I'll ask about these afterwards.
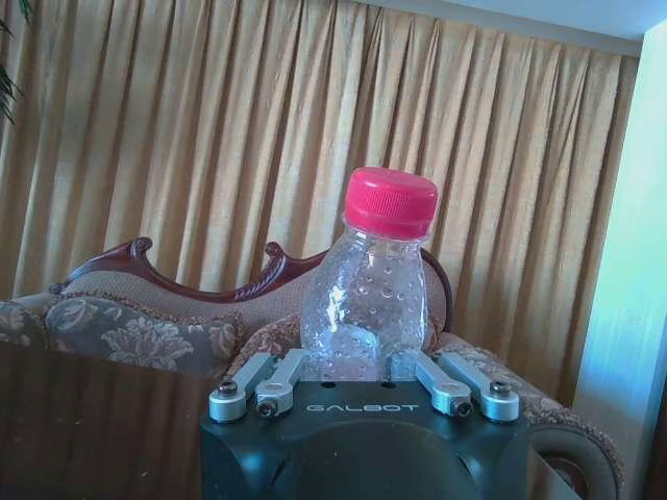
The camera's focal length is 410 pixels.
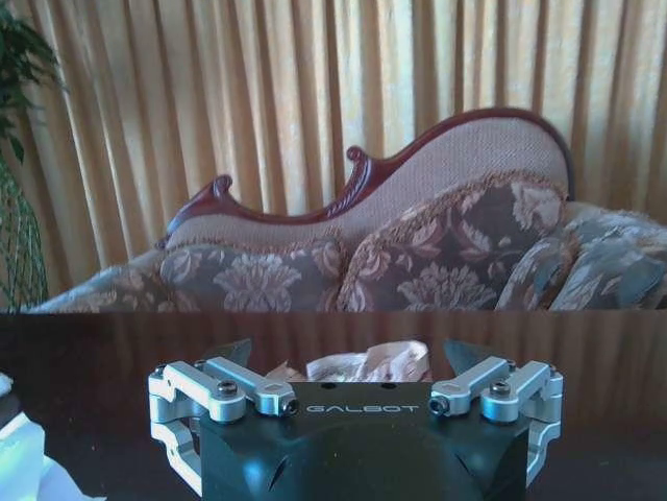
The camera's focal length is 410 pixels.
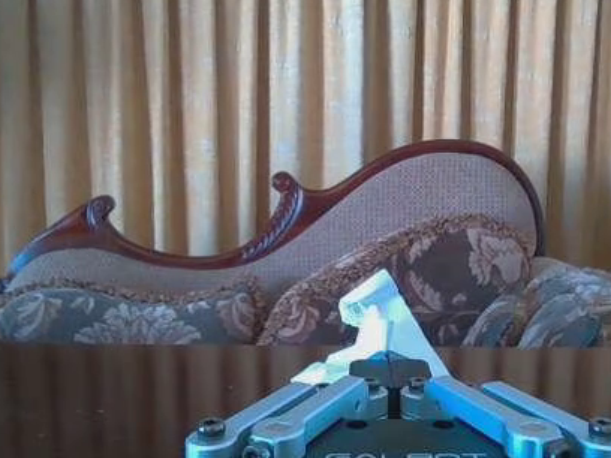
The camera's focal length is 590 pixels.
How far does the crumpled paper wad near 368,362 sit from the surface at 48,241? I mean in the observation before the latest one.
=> Somewhere around 8.9 feet.
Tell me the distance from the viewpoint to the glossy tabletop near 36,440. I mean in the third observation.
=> Roughly 1.4 feet from the viewpoint.
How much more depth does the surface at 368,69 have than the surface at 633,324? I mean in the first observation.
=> That's about 2.0 feet.
